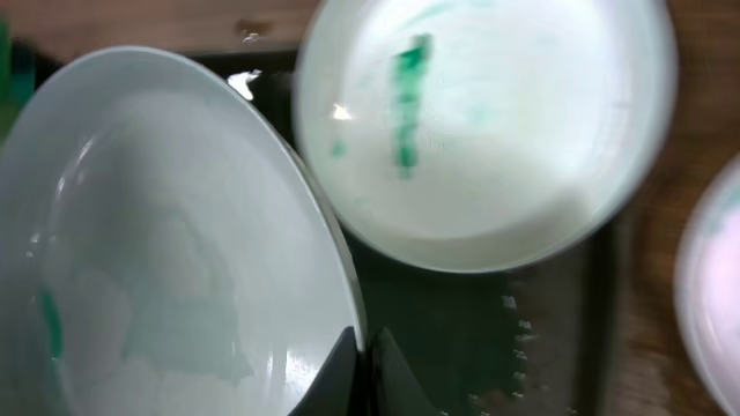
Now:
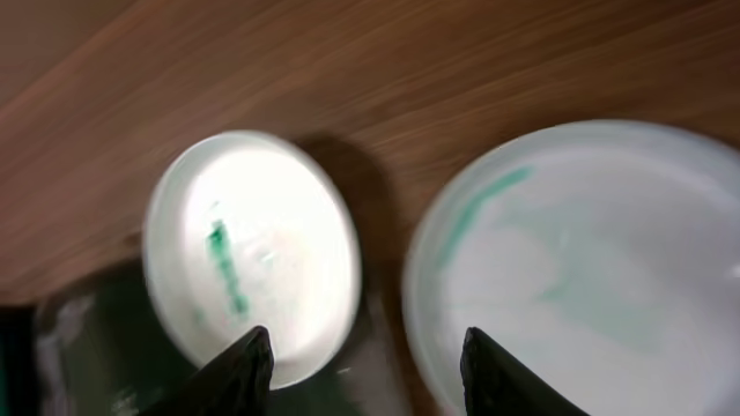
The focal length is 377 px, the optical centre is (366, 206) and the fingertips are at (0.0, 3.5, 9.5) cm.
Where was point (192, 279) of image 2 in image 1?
[349, 102]
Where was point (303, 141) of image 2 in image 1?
out of view
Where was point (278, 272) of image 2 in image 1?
[486, 133]
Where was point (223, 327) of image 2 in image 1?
[371, 176]
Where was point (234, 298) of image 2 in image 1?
[401, 146]
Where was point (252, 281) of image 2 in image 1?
[440, 133]
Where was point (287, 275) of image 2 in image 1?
[499, 142]
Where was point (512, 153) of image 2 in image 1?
out of view
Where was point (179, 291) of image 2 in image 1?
[326, 111]
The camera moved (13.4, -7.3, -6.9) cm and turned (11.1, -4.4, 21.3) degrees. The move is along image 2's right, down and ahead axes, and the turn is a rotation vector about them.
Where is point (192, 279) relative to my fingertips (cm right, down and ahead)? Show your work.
In image 1: (349, 102)
Lens distortion: small
Without the rotation = (349, 102) rotated by (-11.1, 4.4, -21.3) degrees = (355, 184)
Parallax in x = 355 − 192 = 163 px
Pixels from centre = 355 − 366 = -11 px
Depth = (focal length × move right − pixels from centre × move ahead) ÷ parallax = (377 × 13.4 − (-11) × (-6.9)) ÷ 163 = (5051.8 − 75.9) ÷ 163 = 4975.9 ÷ 163 = 30.5 cm
Right of the camera = (x − centre x) × depth ÷ focal length = (192 − 366) × 30.5 ÷ 377 = -14.1 cm
Down from the camera = (y − centre y) × depth ÷ focal length = (279 − 206) × 30.5 ÷ 377 = 5.9 cm
Offset = (right, down, depth) − fingertips = (-14.1, 5.9, 30.5) − (0.0, 3.5, 9.5) = (-14.1, 2.4, 21.0) cm
Is that point where the fingertips would close? no
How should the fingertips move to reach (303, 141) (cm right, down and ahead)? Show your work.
In image 1: out of view, so can't triangulate
Depth by eye ≈ 29.1 cm
Right of the camera = (x − centre x) × depth ÷ focal length = (303 − 366) × 29.1 ÷ 377 = -4.9 cm
Down from the camera = (y − centre y) × depth ÷ focal length = (141 − 206) × 29.1 ÷ 377 = -5.0 cm
Offset = (right, down, depth) − fingertips = (-4.9, -5.0, 29.1) − (0.0, 3.5, 9.5) = (-4.9, -8.5, 19.6) cm
Is that point where the fingertips would close? no
